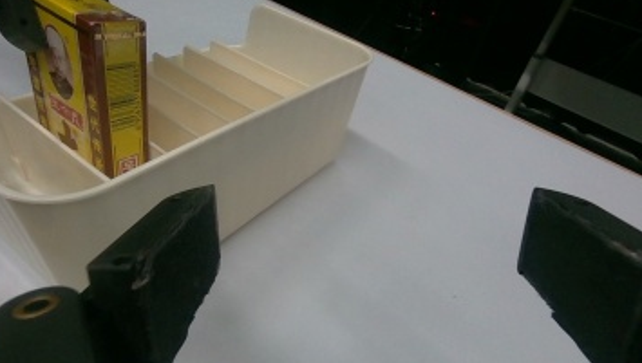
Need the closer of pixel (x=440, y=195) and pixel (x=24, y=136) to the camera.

pixel (x=24, y=136)

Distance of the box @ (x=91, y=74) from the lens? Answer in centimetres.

16.6

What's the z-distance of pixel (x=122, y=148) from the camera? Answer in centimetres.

18.7

